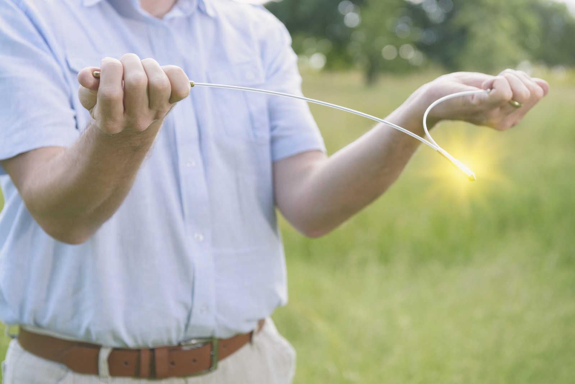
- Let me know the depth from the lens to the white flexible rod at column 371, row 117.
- 1.078 metres
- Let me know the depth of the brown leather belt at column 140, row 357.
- 1.244 metres
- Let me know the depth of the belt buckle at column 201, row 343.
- 1.280 metres
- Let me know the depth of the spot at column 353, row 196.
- 1.262 metres
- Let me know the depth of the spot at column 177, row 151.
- 1.243 metres
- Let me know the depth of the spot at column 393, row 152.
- 1.194 metres
